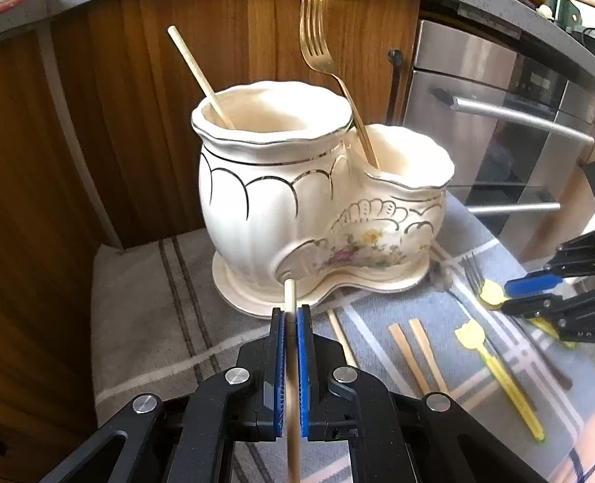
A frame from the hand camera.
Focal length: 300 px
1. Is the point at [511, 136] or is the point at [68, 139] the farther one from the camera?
The point at [511, 136]
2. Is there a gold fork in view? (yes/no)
Yes
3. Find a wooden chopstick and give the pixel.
[292, 433]
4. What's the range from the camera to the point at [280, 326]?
About 4.1 inches
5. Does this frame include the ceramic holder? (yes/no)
Yes
